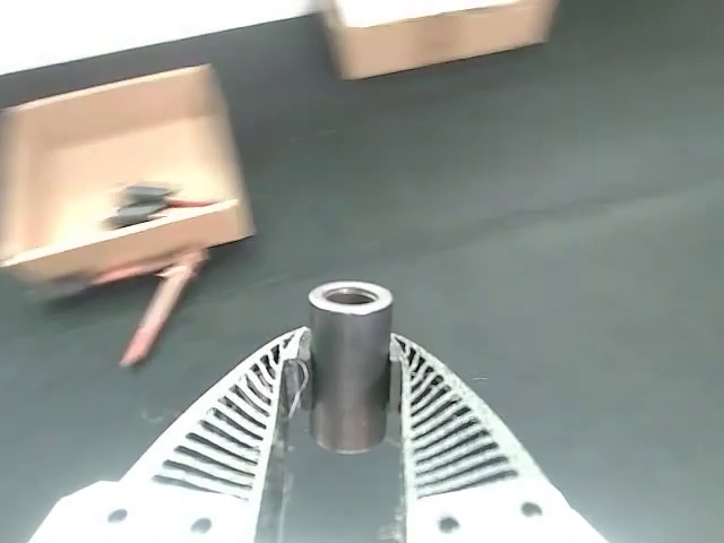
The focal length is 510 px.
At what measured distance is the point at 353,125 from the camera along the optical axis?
445 mm

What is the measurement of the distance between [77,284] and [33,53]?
0.901 ft

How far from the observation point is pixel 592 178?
41.3 centimetres

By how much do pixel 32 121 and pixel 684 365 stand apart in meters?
0.52

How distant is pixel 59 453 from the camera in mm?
310

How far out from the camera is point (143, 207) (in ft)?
1.33

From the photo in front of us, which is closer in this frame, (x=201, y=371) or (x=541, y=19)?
(x=201, y=371)

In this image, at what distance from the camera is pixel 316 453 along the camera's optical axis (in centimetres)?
30.0

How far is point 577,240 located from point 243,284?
9.64 inches

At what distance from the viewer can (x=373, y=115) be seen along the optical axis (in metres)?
0.45

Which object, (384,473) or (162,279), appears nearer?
(384,473)

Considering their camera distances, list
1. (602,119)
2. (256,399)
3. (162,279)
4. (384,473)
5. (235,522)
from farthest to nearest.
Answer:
(602,119)
(162,279)
(384,473)
(256,399)
(235,522)

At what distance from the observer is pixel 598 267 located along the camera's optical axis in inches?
14.31

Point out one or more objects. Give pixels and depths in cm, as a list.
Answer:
- upright grey sleeve [352,367]: 11.9 cm

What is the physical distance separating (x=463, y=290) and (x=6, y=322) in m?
0.32

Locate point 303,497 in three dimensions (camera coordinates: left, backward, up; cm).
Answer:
(4.0, -28.8, -12.7)

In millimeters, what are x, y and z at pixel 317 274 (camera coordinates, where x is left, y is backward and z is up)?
(41, -365, -2)

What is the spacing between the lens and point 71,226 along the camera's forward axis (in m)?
0.40
